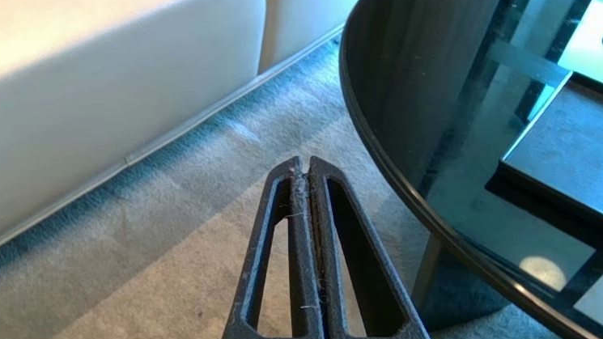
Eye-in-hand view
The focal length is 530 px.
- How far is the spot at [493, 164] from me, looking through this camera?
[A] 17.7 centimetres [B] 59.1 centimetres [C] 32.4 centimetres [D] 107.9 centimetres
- [B] 59.1 centimetres
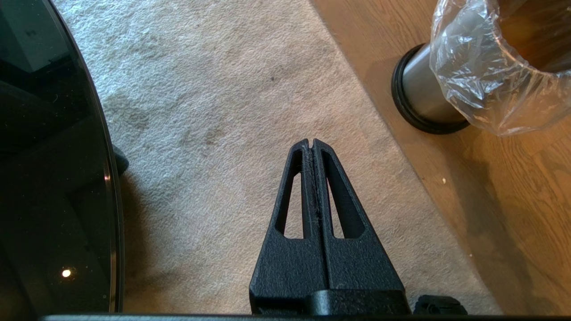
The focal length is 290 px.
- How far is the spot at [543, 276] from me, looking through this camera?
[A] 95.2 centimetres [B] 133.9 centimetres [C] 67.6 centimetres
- [C] 67.6 centimetres
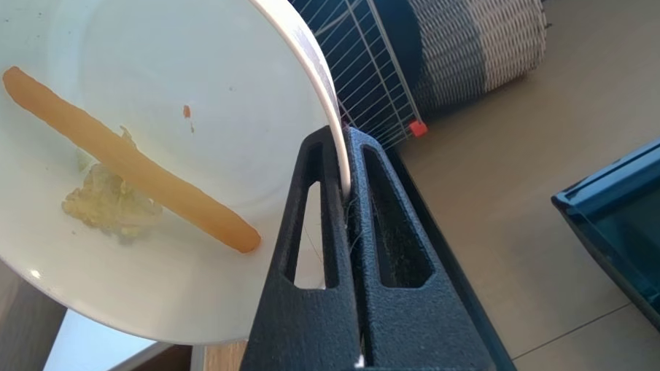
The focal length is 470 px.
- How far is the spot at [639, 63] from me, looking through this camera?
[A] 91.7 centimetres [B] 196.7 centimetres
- [A] 91.7 centimetres
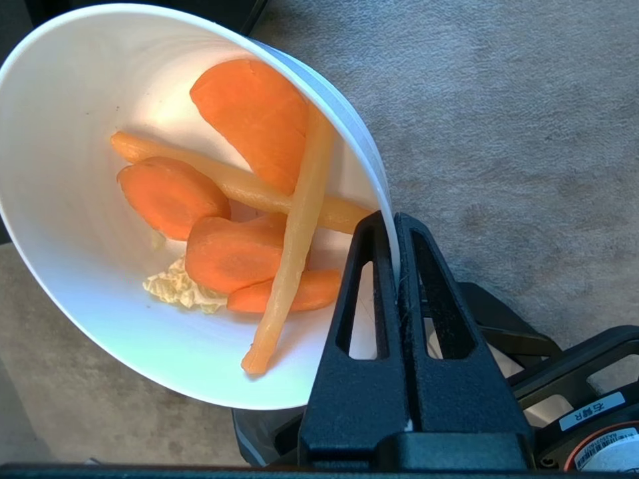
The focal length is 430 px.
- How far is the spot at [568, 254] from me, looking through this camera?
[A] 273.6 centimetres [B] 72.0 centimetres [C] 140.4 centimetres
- [B] 72.0 centimetres
